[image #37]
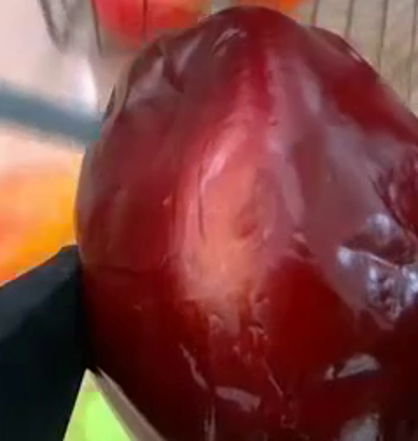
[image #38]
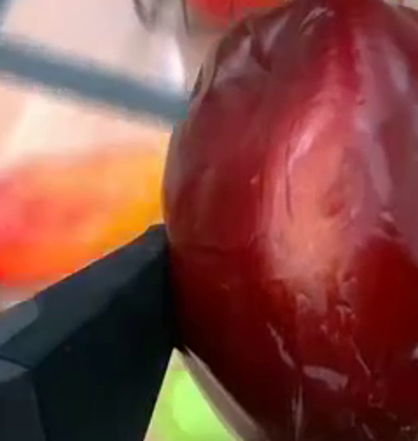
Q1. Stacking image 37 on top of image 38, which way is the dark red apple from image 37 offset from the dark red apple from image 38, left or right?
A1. left

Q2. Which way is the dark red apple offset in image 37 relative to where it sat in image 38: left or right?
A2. left

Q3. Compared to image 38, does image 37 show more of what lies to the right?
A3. yes

